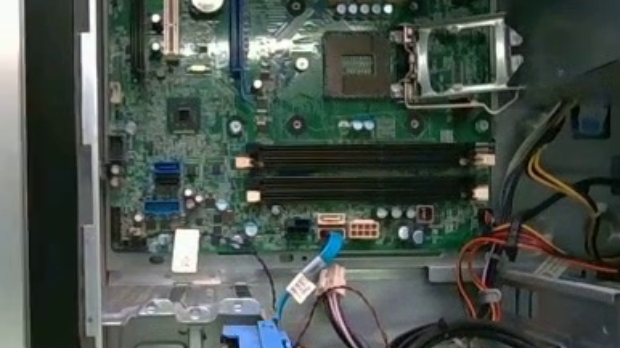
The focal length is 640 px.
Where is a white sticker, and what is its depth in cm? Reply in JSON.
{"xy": [187, 238], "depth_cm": 34.5}
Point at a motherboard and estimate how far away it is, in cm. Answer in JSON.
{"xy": [269, 0], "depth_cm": 39.9}
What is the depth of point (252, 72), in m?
0.400
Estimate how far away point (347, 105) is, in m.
0.402
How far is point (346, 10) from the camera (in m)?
0.398
